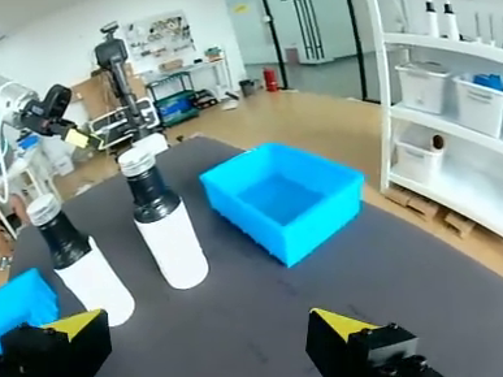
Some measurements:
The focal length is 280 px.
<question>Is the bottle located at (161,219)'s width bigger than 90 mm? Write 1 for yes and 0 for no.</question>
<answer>0</answer>
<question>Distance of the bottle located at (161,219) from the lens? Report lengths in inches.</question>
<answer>It's 12.1 in away.</answer>
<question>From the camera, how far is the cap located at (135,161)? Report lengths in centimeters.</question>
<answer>Maybe 27.7 cm.</answer>
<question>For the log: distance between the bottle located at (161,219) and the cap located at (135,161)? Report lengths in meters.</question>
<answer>0.072 m</answer>
